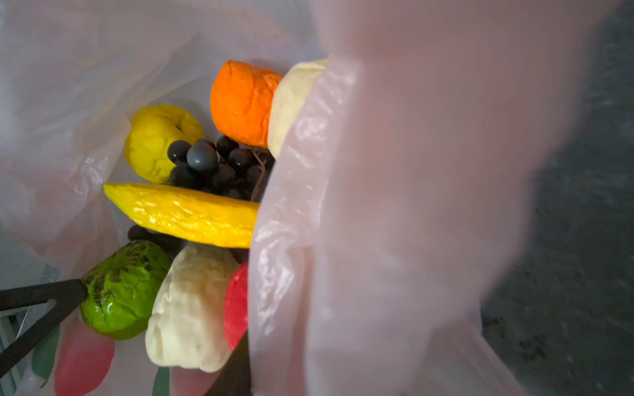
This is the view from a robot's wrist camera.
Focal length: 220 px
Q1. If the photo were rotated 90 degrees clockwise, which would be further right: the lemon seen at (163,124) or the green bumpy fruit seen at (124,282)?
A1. the lemon

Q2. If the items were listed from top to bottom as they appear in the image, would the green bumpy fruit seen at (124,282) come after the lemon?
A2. yes

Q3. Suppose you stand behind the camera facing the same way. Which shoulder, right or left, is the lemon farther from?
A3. right

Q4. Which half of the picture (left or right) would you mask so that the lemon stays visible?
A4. right

